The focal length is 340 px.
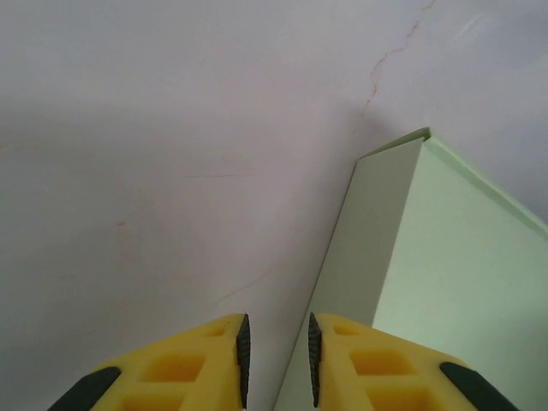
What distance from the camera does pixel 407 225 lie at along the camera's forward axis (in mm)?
123

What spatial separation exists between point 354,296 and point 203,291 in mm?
56

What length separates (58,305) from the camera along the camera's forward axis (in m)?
0.104

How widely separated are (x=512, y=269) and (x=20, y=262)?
0.620 feet

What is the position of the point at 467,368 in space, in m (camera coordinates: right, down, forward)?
(0.036, 0.030, 0.062)

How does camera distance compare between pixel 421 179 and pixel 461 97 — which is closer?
pixel 421 179

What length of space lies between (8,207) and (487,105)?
10.76 inches

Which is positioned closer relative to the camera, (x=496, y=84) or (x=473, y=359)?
(x=473, y=359)

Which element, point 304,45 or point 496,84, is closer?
point 304,45

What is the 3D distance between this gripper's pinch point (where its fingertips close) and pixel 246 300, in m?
0.041

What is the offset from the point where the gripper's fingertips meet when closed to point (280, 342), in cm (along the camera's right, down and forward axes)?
(0.1, 2.1, 4.3)

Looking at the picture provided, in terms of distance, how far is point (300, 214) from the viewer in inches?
5.89

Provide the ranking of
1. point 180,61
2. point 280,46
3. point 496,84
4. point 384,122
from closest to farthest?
point 180,61 < point 280,46 < point 384,122 < point 496,84

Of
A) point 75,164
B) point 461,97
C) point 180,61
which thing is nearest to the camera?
point 75,164

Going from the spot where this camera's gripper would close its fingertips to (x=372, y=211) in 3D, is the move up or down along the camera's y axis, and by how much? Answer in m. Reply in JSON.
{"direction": "up", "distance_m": 0.032}

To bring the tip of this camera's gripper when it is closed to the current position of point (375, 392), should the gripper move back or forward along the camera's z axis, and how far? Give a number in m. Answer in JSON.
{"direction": "back", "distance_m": 0.036}

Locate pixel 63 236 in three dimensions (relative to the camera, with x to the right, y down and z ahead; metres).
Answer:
(-0.068, 0.010, 0.107)

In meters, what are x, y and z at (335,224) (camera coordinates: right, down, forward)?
(0.028, 0.009, 0.158)

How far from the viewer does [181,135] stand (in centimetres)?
13.0

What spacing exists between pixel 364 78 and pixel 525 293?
0.129 meters

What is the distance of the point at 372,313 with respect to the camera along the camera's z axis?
4.43 inches

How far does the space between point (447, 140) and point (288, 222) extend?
12.5 centimetres

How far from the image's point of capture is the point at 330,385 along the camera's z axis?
0.217 ft

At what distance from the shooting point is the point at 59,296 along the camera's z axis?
0.105 metres

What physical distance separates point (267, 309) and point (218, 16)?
12.6 centimetres

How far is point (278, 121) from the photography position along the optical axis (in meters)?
0.151

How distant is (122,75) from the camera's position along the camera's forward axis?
12.3cm
